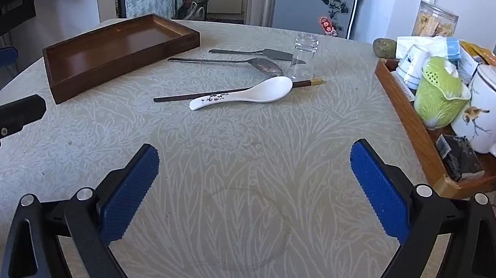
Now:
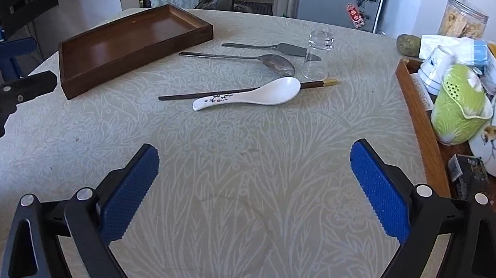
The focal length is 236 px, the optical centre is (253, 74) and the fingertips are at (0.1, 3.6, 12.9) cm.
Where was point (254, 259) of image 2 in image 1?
[276, 245]
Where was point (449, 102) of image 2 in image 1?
[430, 88]
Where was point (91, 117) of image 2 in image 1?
[84, 121]
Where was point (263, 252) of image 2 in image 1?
[283, 237]
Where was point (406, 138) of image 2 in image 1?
[394, 126]
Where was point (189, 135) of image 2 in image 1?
[190, 133]
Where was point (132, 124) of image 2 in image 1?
[129, 125]
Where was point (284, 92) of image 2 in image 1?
[277, 90]
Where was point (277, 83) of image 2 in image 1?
[270, 82]
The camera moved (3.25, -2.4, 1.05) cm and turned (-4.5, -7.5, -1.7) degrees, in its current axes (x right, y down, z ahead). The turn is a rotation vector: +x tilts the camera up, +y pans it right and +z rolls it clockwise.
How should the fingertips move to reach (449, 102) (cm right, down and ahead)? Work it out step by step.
In image 1: (430, 88)
Lens distortion: too large to triangulate
Depth ≈ 19.7 cm
Right of the camera ≈ 22.0 cm
Down from the camera ≈ 3.1 cm
From the fingertips = (right, down, depth) − fingertips = (22.0, 3.1, 19.7) − (0.1, 3.6, 12.9) = (21.9, -0.5, 6.8) cm
If I closed now, would that point be between the fingertips? no
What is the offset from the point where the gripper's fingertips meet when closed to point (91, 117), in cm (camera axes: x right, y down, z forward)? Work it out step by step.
In image 1: (84, 121)
Lens distortion: noticeable, but triangulation still works here
Without the rotation = (84, 121) rotated by (4.5, 7.5, 1.7) degrees = (128, 95)
Parallax in x = 128 − 91 = 37 px
Pixels from centre = 128 − 253 = -125 px
Depth = (focal length × move right − pixels from centre × move ahead) ÷ parallax = (236 × 3.25 − (-125) × 1.05) ÷ 37 = (767 − (-131.25)) ÷ 37 = 898.25 ÷ 37 = 24.3 cm
Right of the camera ≈ -20.4 cm
Down from the camera ≈ 5.5 cm
From the fingertips = (right, down, depth) − fingertips = (-20.4, 5.5, 24.3) − (0.1, 3.6, 12.9) = (-20.5, 1.9, 11.4) cm
If I closed now, would that point be between the fingertips? no
